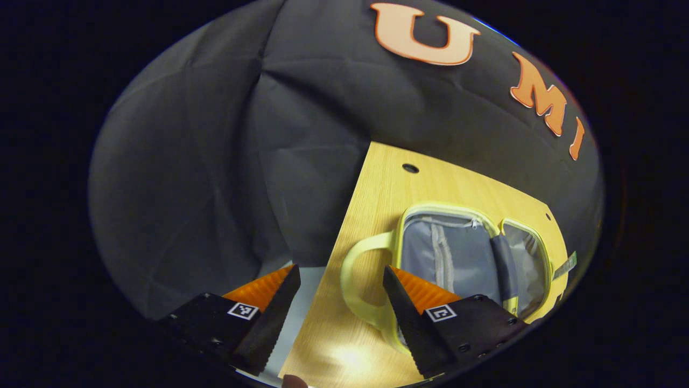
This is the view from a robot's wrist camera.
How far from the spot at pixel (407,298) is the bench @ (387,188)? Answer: Roughly 31.9 centimetres.
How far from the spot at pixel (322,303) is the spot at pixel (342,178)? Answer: Roughly 54.3 centimetres.
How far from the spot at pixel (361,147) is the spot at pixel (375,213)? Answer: Roughly 37.2 centimetres.
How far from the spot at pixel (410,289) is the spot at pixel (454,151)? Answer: Roughly 62.5 centimetres.
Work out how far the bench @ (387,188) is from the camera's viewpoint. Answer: Looks like 38.4 centimetres.
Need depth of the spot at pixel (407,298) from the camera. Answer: It's 8.5 centimetres away.
